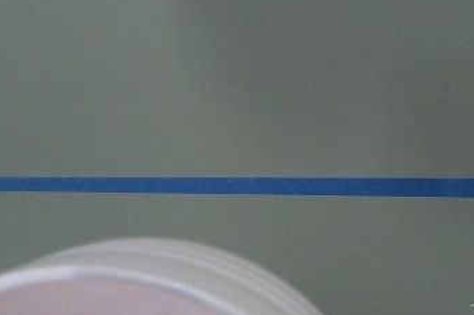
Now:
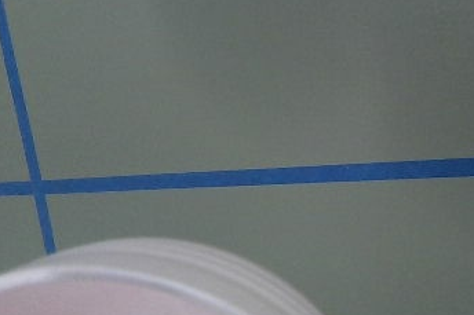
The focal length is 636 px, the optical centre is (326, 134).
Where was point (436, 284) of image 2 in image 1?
[304, 295]
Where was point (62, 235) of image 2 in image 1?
out of view
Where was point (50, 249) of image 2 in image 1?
out of view
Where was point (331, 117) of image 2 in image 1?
[216, 132]
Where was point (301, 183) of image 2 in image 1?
[187, 193]
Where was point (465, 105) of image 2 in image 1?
[333, 128]
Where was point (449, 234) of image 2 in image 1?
[318, 249]
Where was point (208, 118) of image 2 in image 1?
[106, 127]
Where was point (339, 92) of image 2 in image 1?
[224, 109]
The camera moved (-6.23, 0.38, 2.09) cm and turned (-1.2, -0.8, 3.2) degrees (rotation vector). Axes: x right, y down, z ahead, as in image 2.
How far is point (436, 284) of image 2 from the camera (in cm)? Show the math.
Match in image 1: (304, 295)
Lens distortion: small
Without the rotation = (304, 295) rotated by (1.2, 0.8, -3.2) degrees = (322, 282)
Parallax in x = 322 - 436 = -114 px
Pixels from centre = 322 - 326 = -4 px
Depth = (focal length * move right - pixels from centre * move ahead) / parallax = (636 * (-6.23) - (-4) * 2.09) / (-114) = (-3962.28 - (-8.36)) / (-114) = -3953.92 / (-114) = 34.7 cm
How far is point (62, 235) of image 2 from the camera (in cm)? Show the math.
Match in image 1: out of view, so can't triangulate
Estimated depth: about 44.0 cm
